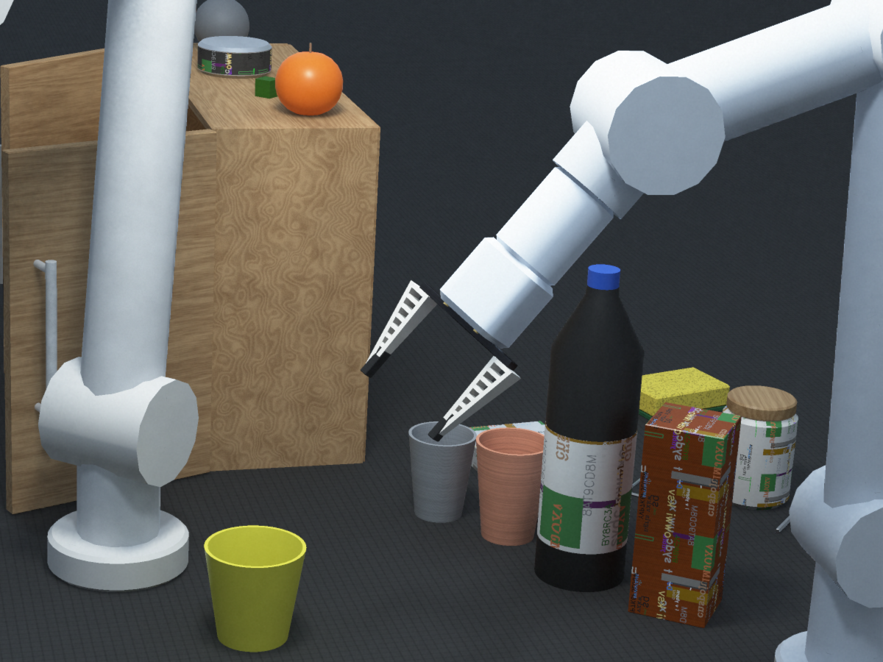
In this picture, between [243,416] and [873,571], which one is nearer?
[873,571]

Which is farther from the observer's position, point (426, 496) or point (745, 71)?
point (426, 496)

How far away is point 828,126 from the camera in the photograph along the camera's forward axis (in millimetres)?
4086

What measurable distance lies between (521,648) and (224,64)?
2.706 ft

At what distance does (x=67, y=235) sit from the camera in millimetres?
2004

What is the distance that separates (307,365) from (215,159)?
0.25 metres

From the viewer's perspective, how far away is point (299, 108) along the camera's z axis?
2.15 metres

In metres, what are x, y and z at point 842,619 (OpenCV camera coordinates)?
(0.341, 0.245, 1.734)

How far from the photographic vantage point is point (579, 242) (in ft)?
5.18

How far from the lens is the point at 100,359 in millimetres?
1872

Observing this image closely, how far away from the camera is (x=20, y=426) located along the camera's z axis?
203.3cm

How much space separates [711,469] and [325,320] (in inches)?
20.08

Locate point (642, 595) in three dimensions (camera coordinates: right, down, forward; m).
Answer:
(0.188, 0.248, 1.916)

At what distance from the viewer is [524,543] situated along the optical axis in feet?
6.76

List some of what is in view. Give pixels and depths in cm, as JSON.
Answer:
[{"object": "bottle", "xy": [589, 442], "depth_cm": 191.5}]

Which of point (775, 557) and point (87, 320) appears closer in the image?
point (87, 320)

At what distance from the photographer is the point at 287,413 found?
7.226 ft

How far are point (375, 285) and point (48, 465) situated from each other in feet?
2.94
